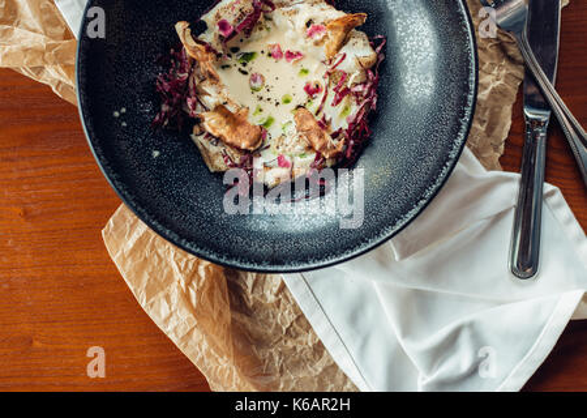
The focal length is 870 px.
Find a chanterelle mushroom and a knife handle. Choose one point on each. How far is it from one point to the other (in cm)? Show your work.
Chanterelle mushroom: at (232, 128), depth ≈ 53.6 cm
Knife handle: at (530, 203), depth ≈ 56.2 cm
Difference in the image plane ≈ 19.5 cm
Depth difference = 56.2 - 53.6 = 2.6 cm
Total distance = √(difference in the image plane² + depth difference²) = √(19.5² + 2.6²) = 19.7 cm
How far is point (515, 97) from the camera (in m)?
0.574
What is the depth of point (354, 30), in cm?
55.1
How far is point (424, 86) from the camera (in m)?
0.532
